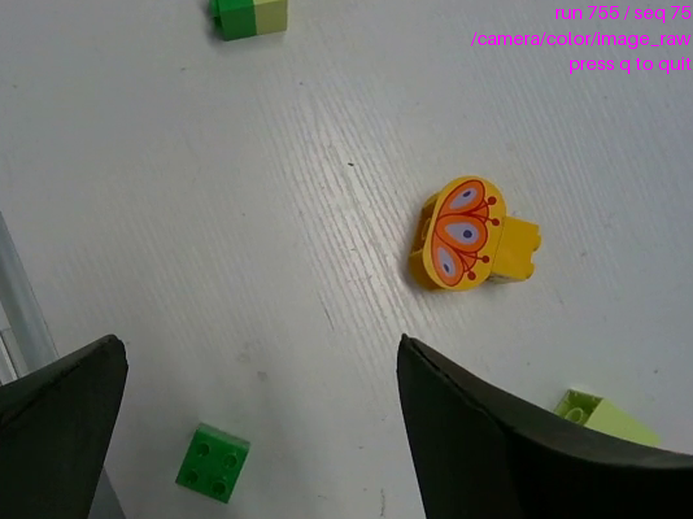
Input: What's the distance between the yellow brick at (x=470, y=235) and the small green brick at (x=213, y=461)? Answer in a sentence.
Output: I'd say 19 centimetres.
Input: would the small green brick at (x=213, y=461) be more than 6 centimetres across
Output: No.
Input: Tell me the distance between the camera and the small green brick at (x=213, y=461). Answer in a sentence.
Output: It's roughly 28 centimetres from the lens.
